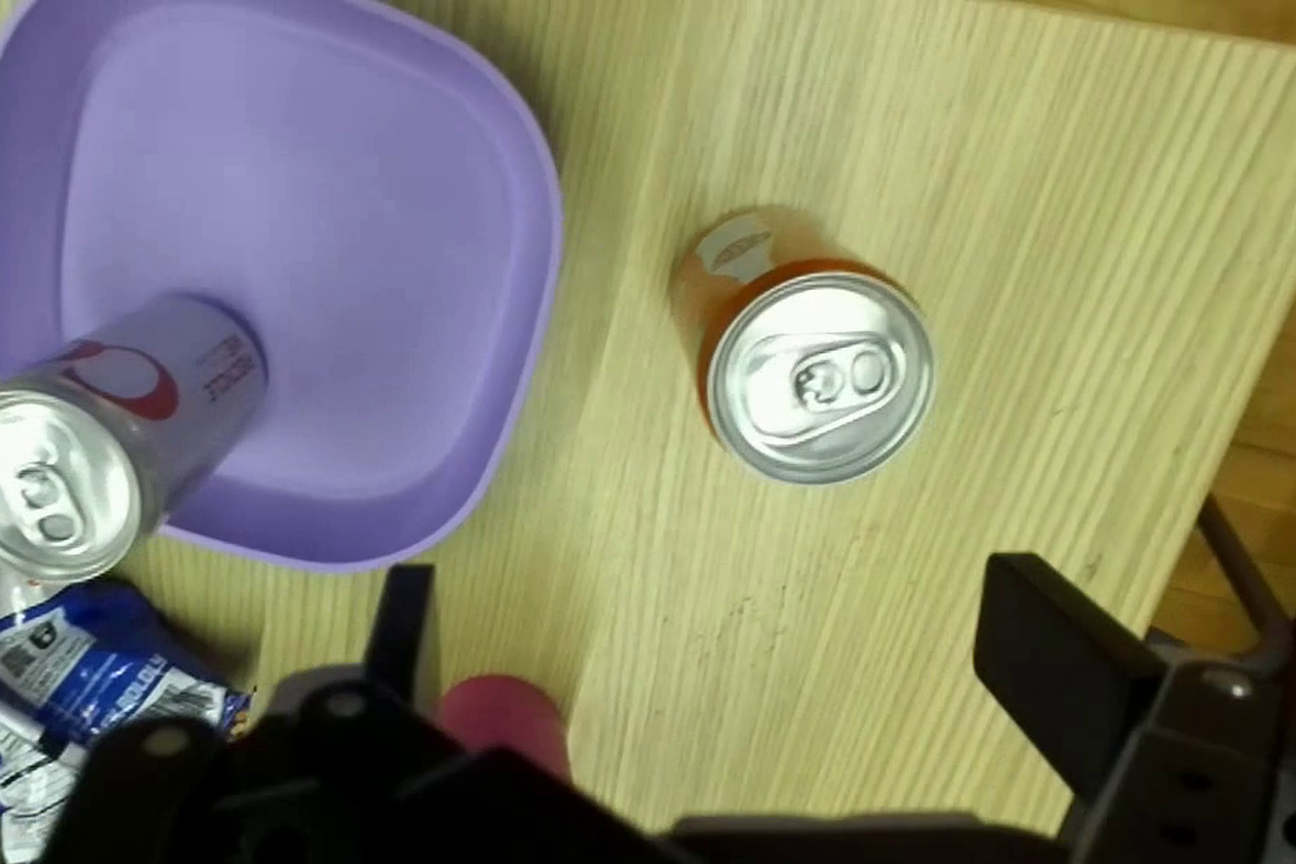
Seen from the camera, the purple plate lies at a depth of 329mm.
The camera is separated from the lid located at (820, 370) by 241mm.
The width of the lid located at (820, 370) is 53mm.
